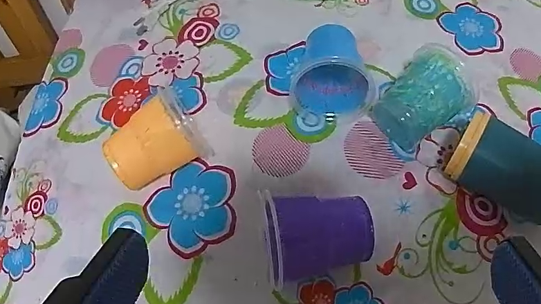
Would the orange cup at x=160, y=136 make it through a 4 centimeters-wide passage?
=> no
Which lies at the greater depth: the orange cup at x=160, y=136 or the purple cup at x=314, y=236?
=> the orange cup
